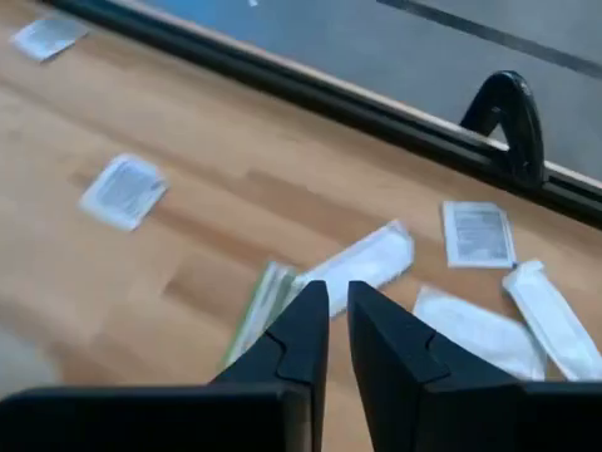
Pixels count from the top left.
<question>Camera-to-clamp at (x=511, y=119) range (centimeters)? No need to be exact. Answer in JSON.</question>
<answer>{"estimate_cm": 30}</answer>
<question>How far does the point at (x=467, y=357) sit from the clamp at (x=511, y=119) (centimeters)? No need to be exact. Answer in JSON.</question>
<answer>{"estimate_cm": 29}</answer>
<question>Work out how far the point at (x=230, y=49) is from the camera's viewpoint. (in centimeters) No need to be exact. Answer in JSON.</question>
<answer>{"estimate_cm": 35}</answer>
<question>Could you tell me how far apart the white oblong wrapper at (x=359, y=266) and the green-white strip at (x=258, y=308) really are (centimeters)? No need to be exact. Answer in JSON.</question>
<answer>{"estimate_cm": 8}</answer>
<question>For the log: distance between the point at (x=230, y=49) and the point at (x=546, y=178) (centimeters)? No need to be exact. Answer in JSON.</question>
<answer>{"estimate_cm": 27}</answer>
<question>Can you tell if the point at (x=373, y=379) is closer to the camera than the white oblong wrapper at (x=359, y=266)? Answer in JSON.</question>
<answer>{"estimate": true}</answer>
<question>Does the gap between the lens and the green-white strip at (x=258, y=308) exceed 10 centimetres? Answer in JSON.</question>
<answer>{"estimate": true}</answer>
